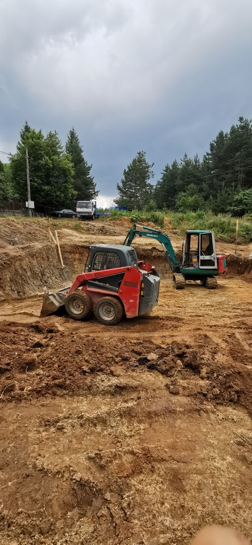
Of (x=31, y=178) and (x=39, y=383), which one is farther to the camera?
(x=31, y=178)

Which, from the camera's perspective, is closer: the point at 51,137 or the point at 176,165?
the point at 51,137

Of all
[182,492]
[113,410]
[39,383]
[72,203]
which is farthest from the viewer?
[72,203]

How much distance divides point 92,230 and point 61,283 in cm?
653

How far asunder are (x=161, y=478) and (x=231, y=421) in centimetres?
128

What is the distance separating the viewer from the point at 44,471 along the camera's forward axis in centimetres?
250

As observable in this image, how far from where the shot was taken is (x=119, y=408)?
3.40m

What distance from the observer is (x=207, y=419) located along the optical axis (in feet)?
10.7

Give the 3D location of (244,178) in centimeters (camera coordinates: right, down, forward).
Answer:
(1536, -1217, 3272)

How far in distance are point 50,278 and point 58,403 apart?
29.5ft

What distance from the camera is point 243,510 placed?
7.11 ft

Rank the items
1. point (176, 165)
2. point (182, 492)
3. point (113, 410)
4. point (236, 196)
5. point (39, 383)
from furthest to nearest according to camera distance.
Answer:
point (176, 165), point (236, 196), point (39, 383), point (113, 410), point (182, 492)

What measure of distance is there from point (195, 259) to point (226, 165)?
29.4 meters

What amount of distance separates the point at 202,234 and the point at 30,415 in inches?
365

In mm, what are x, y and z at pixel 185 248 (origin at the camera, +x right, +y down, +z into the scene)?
(2769, -1141, 11820)

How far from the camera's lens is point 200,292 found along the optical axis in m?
10.4

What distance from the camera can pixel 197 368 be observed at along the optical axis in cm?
436

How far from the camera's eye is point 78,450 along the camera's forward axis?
2758 mm

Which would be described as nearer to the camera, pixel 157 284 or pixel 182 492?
pixel 182 492

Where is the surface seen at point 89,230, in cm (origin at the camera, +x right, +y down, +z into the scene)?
(-259, -298, 1784)

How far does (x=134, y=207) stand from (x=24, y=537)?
4607cm

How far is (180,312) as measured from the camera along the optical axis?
7.84 m

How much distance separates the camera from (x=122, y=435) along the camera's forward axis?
298 centimetres
